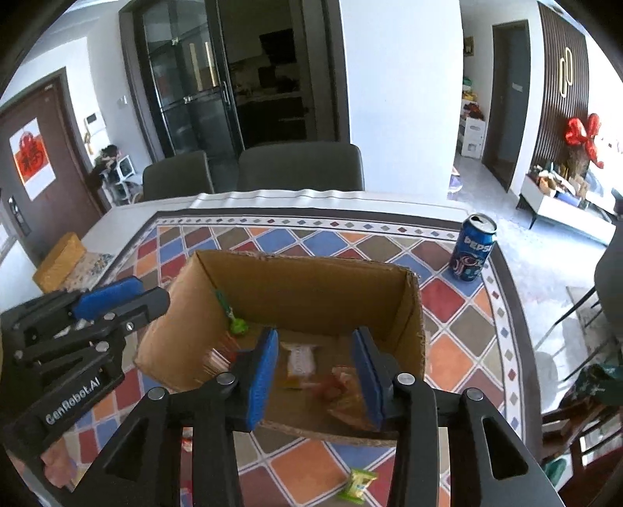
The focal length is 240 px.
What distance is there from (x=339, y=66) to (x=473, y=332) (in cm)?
123.3

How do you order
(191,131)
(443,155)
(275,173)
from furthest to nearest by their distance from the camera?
(191,131) > (443,155) > (275,173)

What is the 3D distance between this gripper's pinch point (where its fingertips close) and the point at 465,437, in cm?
9.3

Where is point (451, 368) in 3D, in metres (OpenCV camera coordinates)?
(0.185, 0.135, 0.269)

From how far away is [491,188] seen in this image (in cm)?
199.8

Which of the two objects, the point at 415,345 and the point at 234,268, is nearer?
the point at 415,345

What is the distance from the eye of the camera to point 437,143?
1.05 meters

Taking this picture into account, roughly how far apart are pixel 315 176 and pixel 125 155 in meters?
1.99

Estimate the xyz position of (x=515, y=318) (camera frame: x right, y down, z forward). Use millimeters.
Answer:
(339, 83, 294)

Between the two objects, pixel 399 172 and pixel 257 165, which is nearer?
pixel 257 165

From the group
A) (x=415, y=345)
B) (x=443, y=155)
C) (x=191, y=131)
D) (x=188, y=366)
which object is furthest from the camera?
(x=191, y=131)

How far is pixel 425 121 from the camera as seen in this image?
98.5cm

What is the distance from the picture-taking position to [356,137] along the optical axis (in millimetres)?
1149

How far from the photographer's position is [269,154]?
24.66 inches

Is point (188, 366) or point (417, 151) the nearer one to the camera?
point (188, 366)

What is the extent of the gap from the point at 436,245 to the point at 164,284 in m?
0.56

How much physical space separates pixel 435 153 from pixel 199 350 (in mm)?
1380

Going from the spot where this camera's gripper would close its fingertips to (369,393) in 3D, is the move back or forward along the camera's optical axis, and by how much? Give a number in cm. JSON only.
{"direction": "back", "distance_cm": 4.8}

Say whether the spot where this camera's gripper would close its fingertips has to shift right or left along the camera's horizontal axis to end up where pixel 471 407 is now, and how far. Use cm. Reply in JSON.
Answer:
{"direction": "right", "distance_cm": 5.1}

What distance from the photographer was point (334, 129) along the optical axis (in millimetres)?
1222

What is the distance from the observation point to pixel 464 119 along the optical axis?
7.590ft

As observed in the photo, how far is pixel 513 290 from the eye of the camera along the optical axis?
1.081 feet

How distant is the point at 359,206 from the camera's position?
0.55 meters

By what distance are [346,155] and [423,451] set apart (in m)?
0.65

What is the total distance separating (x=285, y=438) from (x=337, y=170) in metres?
0.61

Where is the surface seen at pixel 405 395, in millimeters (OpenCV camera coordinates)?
(31, 43, 70)

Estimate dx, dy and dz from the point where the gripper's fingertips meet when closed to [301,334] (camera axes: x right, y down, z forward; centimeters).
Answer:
(-1.9, 5.5, 19.7)
